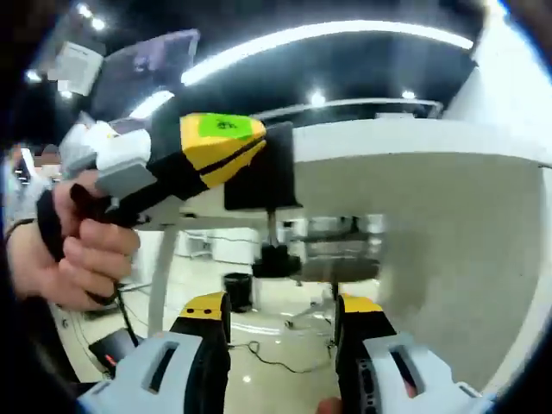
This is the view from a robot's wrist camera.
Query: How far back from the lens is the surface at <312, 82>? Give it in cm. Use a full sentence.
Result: The surface at <312, 82> lies at roughly 240.6 centimetres from the camera.
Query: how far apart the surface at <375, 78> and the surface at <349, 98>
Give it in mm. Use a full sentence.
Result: As the crow flies, the surface at <375, 78> to the surface at <349, 98> is 683 millimetres.
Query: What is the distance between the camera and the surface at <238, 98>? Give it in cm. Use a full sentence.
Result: The estimated depth of the surface at <238, 98> from the camera is 271.7 centimetres.
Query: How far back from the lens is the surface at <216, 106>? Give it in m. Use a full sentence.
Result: Relative to the camera, the surface at <216, 106> sits at a depth of 2.829 metres.
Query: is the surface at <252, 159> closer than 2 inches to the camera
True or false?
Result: False
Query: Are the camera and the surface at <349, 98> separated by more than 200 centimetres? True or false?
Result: True
